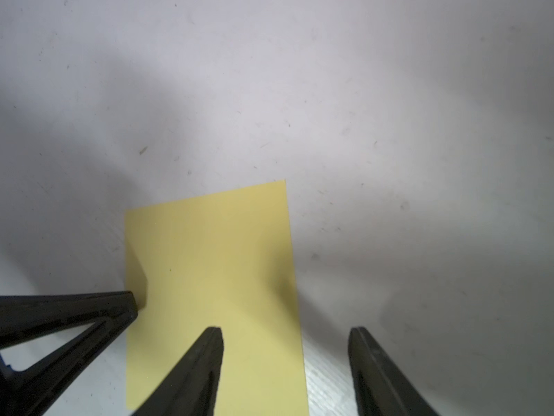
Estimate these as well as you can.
How far into the scene is the spot at x=420, y=284, counting from the camera?
Answer:
10.7 centimeters
How far into the scene is the spot at x=169, y=180, counting from the camera?
Answer:
15.4 centimeters
How far into the scene is the spot at x=298, y=50, counting from the camera?
Answer:
13.2 centimeters
How far into the scene is the spot at x=270, y=321, counting from the camera?
Answer:
12.7 centimeters
